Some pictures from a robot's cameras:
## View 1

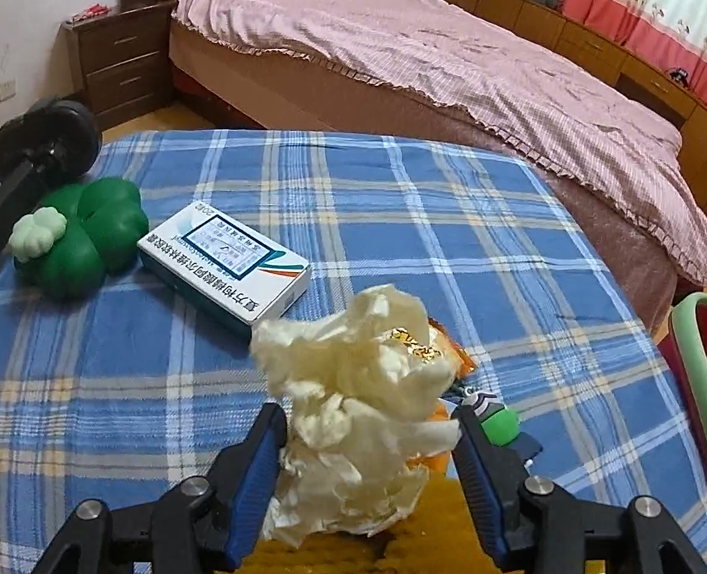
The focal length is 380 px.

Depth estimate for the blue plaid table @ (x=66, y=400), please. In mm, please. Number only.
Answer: 140
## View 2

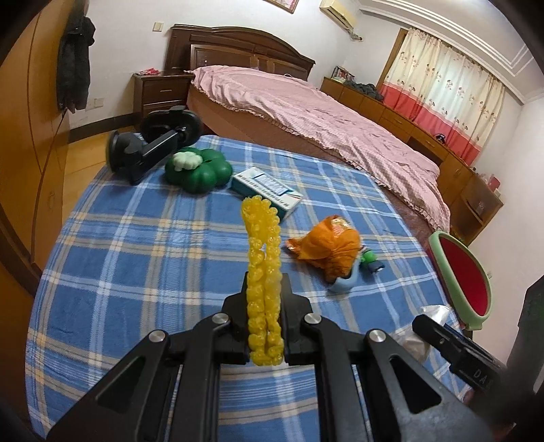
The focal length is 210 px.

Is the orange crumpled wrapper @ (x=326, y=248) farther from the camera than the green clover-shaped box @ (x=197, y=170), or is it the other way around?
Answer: green clover-shaped box
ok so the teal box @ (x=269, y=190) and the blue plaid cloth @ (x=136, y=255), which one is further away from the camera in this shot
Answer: teal box
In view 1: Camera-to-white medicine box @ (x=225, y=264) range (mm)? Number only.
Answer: 185
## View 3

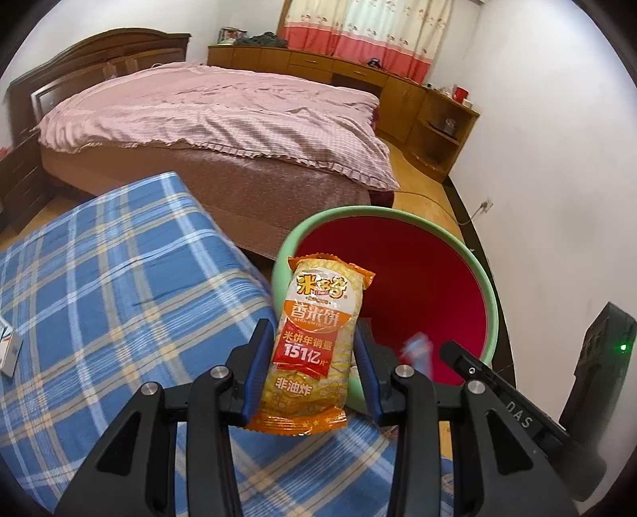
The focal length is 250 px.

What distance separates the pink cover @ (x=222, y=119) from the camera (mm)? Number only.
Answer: 614
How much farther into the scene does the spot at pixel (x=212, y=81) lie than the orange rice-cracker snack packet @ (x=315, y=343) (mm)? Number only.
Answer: 1066
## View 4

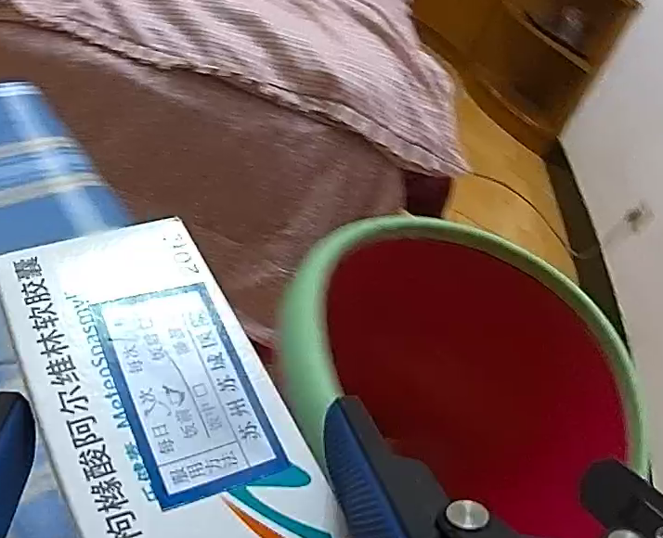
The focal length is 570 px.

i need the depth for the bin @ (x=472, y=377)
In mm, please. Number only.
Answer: 424
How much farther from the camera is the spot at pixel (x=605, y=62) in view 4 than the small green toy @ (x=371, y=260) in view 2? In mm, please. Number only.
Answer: 1784
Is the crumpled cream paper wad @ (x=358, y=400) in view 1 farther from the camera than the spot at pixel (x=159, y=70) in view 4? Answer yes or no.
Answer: No.
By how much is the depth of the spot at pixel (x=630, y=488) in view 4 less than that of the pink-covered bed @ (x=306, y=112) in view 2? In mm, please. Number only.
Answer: 895
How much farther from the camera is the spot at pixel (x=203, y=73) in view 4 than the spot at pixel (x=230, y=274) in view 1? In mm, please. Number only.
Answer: 460
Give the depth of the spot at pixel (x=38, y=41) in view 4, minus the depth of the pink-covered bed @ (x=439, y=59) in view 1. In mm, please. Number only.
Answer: -189
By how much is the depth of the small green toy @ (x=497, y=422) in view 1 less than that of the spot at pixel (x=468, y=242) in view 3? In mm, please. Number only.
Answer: 1247
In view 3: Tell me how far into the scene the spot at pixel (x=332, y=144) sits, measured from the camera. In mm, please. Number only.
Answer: 580
